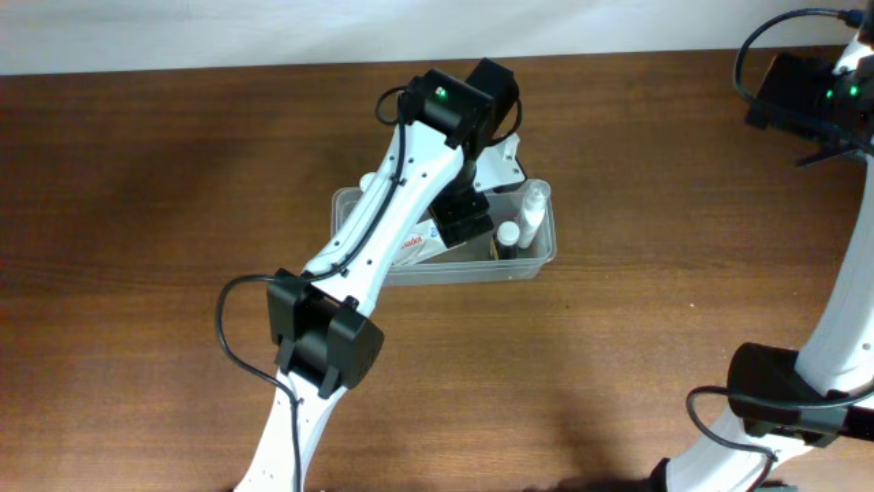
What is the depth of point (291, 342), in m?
0.572
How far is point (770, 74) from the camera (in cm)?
57.4
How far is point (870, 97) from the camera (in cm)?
40.9
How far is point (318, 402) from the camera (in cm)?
59.3
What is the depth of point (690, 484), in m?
0.639
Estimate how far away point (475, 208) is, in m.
0.727
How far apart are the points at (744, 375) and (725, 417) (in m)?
0.083
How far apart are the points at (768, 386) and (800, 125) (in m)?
0.239
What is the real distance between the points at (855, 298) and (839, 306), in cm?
1.8
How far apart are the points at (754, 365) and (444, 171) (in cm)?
30.5
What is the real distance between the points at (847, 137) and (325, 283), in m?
0.445
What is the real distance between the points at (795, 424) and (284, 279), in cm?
40.1
